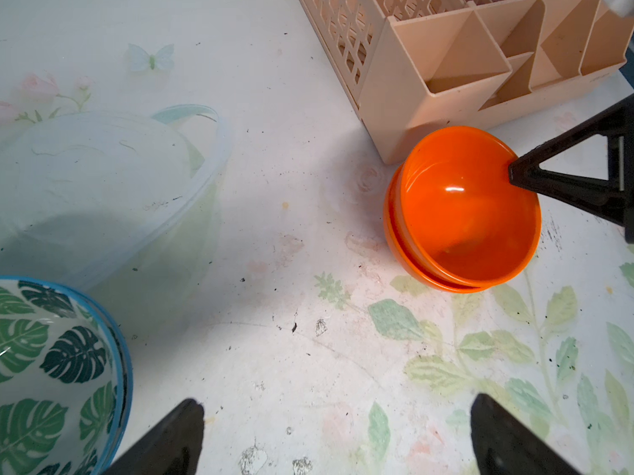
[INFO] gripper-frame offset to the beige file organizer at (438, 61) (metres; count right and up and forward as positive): [+0.092, +0.103, +0.230]
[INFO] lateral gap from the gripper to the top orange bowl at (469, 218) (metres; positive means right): +0.111
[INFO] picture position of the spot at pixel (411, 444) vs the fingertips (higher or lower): lower
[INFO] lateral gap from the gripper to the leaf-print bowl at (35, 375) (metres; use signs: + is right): -0.188
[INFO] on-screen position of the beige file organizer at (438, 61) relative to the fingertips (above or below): above
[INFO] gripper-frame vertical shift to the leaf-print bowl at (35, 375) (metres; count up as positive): -0.065
